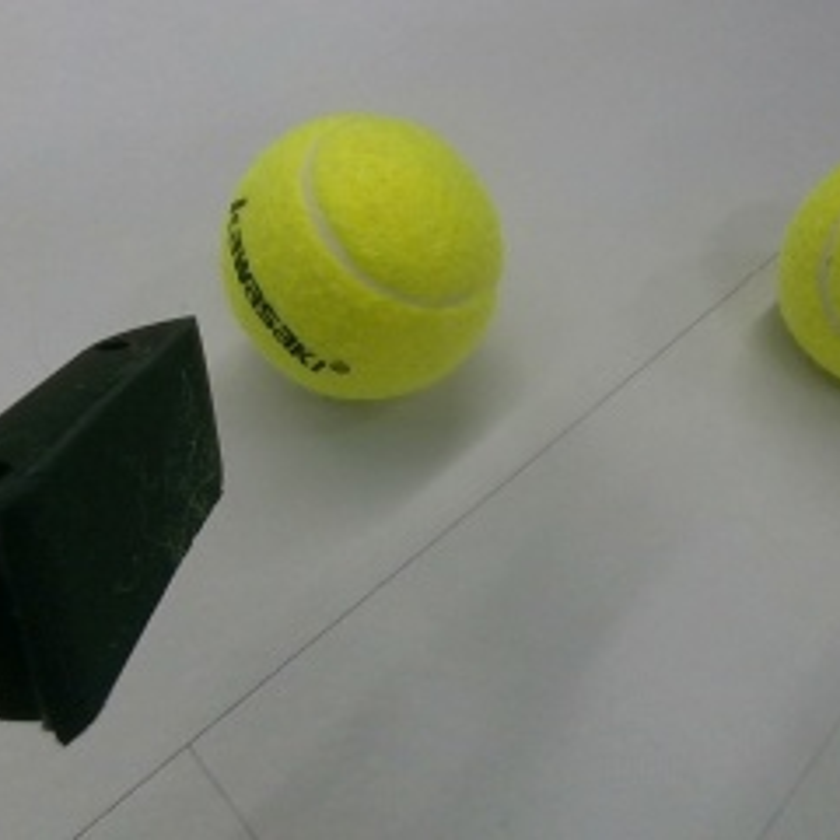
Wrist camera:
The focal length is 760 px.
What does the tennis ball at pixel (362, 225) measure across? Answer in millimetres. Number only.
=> 61
